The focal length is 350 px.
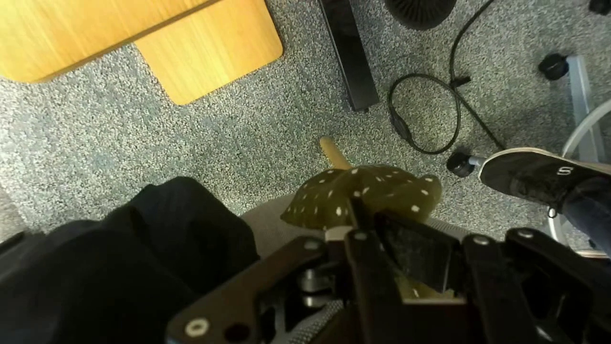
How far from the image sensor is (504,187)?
0.872m

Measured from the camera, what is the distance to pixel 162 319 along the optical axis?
0.379 ft

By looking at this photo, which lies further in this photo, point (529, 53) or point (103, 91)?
point (529, 53)

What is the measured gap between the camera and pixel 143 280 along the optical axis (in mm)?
122

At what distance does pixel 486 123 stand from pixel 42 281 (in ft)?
3.772

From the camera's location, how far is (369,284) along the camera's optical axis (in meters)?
0.093

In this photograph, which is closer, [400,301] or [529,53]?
[400,301]

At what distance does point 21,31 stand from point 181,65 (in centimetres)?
66.4

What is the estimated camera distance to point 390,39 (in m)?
0.957

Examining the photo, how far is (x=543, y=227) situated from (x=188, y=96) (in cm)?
118.7

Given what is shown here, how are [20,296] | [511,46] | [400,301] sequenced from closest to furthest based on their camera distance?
[400,301]
[20,296]
[511,46]

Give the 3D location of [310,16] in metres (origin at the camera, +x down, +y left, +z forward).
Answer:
(-0.406, -0.007, 0.906)

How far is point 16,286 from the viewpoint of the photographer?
110 mm

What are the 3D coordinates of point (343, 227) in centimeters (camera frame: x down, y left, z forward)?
(2.1, -1.4, 13.7)

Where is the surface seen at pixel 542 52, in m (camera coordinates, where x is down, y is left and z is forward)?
(-0.364, -0.707, 1.051)

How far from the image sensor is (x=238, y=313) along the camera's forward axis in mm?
89

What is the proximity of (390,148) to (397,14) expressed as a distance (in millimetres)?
360

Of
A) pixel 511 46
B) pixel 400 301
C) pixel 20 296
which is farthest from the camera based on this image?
pixel 511 46

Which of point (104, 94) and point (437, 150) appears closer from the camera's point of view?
point (104, 94)

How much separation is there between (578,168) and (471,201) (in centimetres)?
36.0

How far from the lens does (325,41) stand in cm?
92.3

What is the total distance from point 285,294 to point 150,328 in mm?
44

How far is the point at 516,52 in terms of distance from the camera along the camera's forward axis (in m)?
1.035
